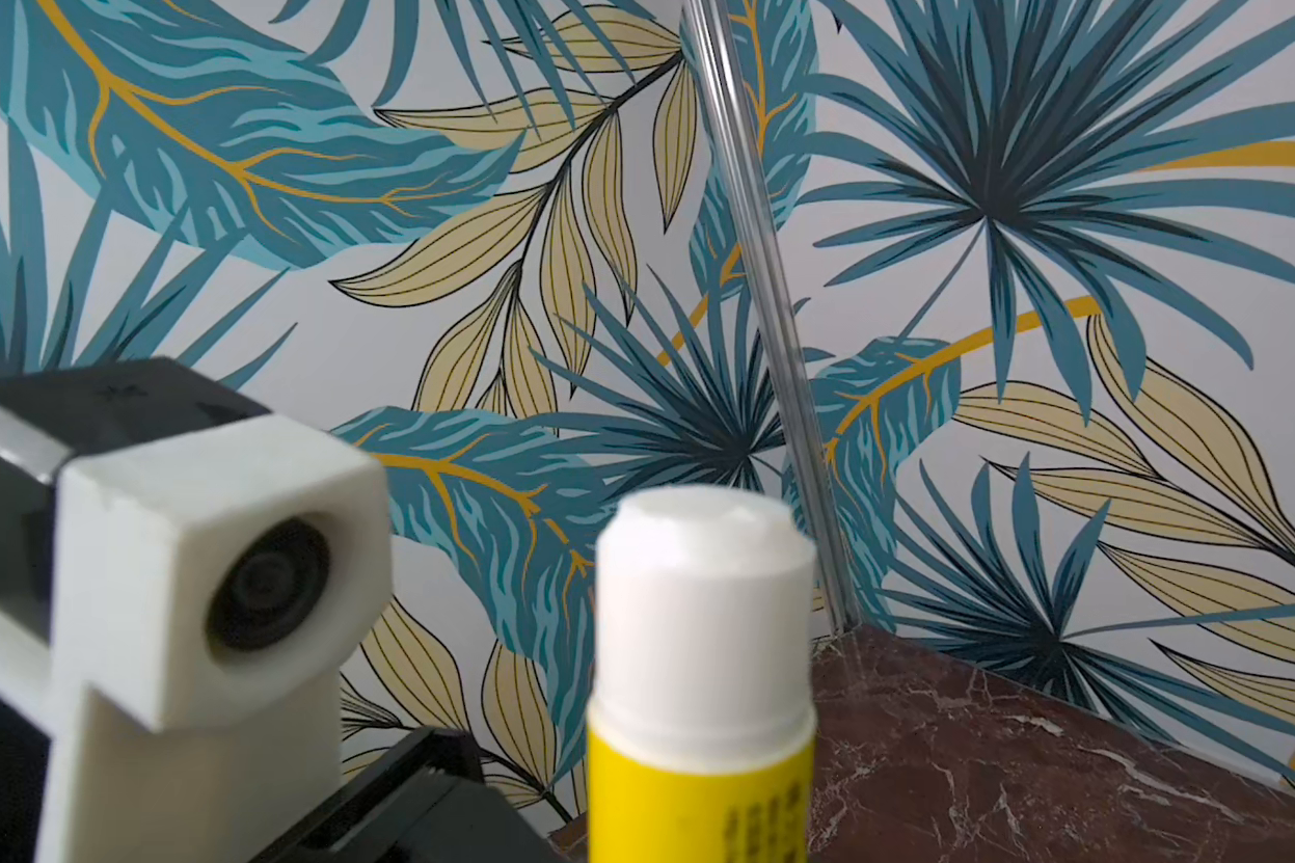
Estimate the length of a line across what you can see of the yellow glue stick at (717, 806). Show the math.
Actual size ~ 2.3 cm
Edges: (588, 806), (807, 806)
Apparent size = 807 - 588 = 219 px
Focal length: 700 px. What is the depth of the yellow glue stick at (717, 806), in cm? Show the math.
Depth = focal length * actual size / apparent size = 700 * 2.3 / 219 = 7.4 cm
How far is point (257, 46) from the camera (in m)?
0.589
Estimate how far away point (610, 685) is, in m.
0.073
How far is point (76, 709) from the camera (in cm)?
8.6
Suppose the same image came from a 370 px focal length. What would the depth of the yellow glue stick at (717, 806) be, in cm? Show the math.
Depth = focal length * actual size / apparent size = 370 * 2.3 / 219 = 3.9 cm
